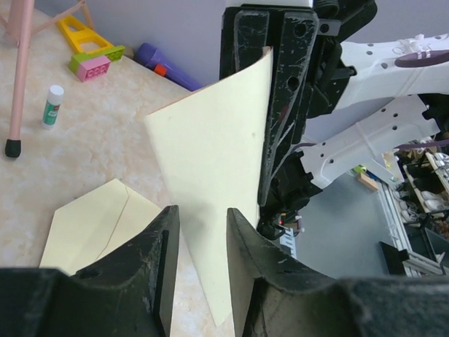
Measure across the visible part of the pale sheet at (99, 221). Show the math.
True size ≈ 17.5 cm
Opposite edges: (43, 254), (143, 197)
Size in pixels = √((143 - 43)² + (254 - 197)²) = 115 px
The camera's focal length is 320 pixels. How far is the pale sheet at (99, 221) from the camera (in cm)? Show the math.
Distance from the camera = focal length · true size / size in pixels = 320 · 17.5 / 115 = 48.7 cm
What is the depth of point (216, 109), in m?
0.145
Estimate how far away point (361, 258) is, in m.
0.754
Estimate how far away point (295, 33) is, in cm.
20.0
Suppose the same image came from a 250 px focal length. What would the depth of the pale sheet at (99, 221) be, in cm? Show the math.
Distance from the camera = focal length · true size / size in pixels = 250 · 17.5 / 115 = 38.0 cm
